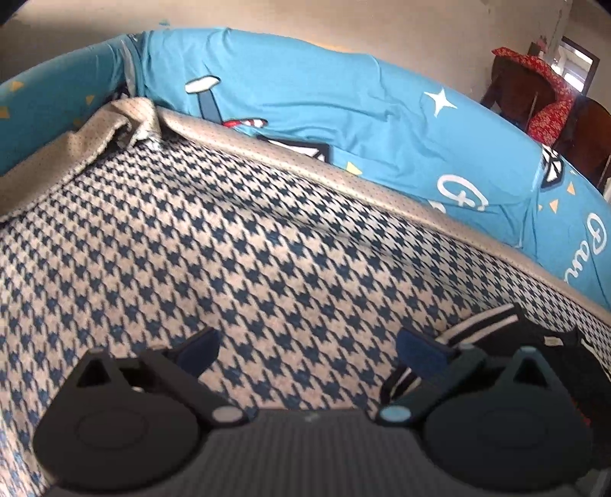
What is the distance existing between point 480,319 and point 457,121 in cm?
25.6

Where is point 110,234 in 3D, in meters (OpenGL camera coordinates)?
(-0.202, 0.029, -0.234)

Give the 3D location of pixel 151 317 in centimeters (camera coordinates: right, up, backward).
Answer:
(-13.0, -4.3, -20.2)

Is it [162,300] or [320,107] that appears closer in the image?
[162,300]

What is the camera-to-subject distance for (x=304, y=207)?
327 mm

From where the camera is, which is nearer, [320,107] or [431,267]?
[431,267]

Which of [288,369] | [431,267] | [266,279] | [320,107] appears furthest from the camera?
[320,107]

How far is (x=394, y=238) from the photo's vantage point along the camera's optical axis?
0.325 metres

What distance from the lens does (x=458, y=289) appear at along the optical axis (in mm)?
287

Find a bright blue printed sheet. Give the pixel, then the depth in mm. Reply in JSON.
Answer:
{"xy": [344, 115], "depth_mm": 340}

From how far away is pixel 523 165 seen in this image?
30.6cm

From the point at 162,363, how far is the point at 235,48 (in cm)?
42.5

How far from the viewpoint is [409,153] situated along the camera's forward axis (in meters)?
0.343

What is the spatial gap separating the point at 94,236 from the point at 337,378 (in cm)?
26.8

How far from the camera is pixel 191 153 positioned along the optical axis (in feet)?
1.147

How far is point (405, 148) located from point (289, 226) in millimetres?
197

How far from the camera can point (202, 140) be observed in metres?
0.351

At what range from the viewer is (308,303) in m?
0.248
